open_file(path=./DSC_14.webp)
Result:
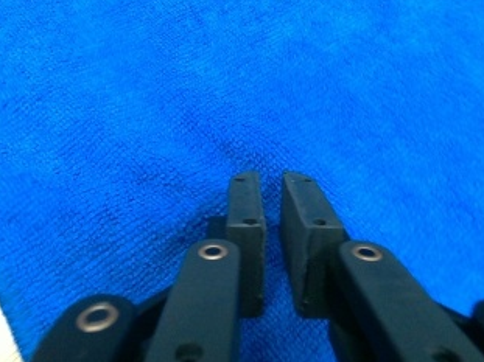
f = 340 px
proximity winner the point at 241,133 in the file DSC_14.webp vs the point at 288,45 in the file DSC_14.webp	the point at 241,133 in the file DSC_14.webp
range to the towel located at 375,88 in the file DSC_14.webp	17.6cm
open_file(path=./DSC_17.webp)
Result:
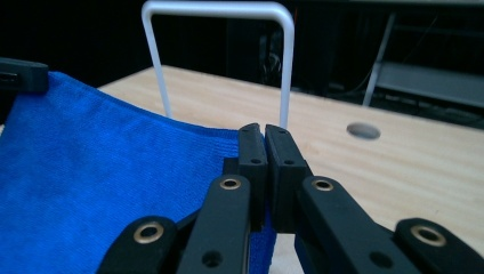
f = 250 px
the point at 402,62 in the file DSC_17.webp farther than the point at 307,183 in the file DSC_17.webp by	152.9cm
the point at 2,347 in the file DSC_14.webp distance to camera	8.8cm
